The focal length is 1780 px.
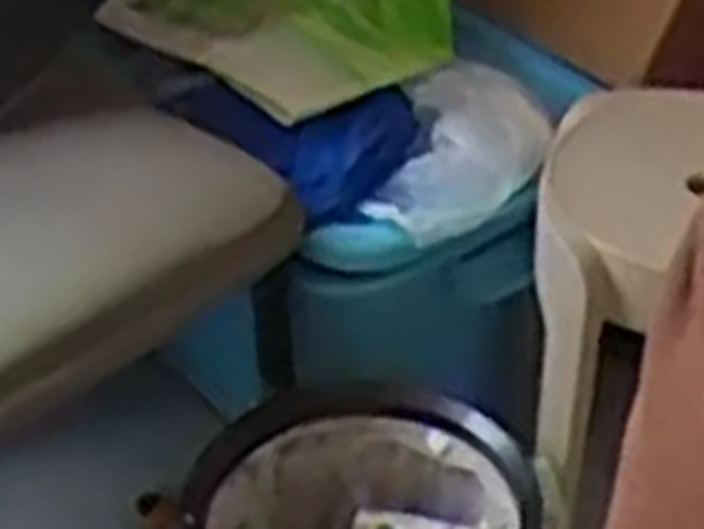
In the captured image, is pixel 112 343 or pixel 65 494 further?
pixel 65 494

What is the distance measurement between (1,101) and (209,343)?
0.469 meters

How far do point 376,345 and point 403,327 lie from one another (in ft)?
0.089

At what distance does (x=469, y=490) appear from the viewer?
1396 mm

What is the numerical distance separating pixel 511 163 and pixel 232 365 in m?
0.456

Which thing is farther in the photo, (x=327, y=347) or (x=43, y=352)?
(x=327, y=347)

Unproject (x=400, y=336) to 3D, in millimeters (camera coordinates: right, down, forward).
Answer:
(41, 60, 1478)

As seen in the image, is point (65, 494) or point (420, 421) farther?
point (65, 494)

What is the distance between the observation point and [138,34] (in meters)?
1.588

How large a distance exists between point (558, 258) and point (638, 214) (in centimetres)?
9.7

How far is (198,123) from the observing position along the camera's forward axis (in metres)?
1.501

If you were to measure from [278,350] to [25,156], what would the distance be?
11.37 inches

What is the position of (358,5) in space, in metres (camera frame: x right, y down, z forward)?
(0.006, -0.237, 1.624)

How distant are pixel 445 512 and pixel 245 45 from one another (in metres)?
0.448

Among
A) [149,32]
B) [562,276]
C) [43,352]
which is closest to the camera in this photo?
[43,352]

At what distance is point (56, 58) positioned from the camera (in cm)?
141.3

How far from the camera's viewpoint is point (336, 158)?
1463 mm

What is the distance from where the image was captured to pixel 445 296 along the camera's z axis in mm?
1487

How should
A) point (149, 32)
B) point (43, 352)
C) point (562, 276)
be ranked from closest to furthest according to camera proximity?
1. point (43, 352)
2. point (562, 276)
3. point (149, 32)

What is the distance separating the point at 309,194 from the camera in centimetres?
143.0

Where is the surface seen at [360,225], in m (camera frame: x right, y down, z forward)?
(0.007, -0.031, 1.429)

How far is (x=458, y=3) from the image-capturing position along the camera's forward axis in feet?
5.454

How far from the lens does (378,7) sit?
1631mm
